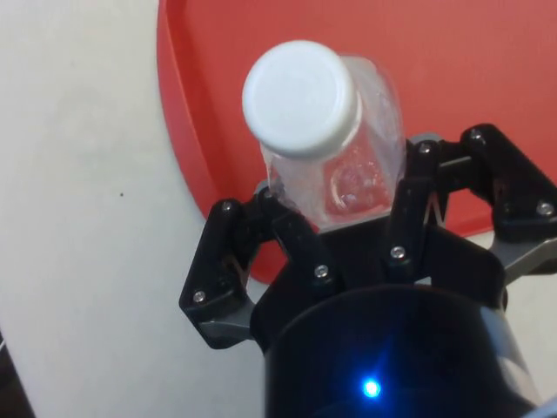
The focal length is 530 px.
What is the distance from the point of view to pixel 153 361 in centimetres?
50.2

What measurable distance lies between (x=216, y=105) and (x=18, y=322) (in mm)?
289

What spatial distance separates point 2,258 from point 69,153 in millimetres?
125

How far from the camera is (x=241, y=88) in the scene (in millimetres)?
436

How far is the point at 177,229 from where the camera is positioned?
0.472 metres

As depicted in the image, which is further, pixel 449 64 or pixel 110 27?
pixel 110 27

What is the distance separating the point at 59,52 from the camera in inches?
17.93

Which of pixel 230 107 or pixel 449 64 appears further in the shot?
pixel 230 107

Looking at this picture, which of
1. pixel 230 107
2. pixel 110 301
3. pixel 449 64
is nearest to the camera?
pixel 449 64

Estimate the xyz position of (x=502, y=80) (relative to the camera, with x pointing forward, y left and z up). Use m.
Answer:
(0.409, -0.170, 0.106)

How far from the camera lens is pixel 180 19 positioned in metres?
0.425

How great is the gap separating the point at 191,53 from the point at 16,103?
0.552 feet

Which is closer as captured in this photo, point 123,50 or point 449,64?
point 449,64

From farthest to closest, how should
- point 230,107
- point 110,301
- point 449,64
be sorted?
point 110,301
point 230,107
point 449,64

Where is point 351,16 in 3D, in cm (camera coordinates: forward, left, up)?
(41.4, -5.5, 15.7)

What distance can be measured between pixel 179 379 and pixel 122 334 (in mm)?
68

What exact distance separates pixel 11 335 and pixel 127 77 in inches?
10.92

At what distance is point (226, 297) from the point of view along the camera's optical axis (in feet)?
0.520

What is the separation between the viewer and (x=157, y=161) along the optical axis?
1.515 ft

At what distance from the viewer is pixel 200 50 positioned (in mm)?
433

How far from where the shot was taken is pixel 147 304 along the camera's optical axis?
49.1 cm

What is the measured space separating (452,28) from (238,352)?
327 millimetres

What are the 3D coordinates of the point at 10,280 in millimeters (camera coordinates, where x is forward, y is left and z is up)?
(508, 257, -59)
